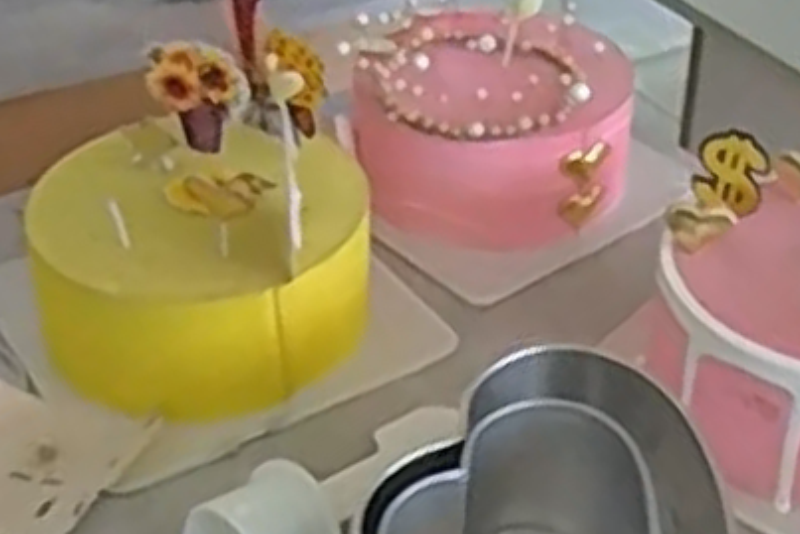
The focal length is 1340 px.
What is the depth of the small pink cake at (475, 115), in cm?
85.6
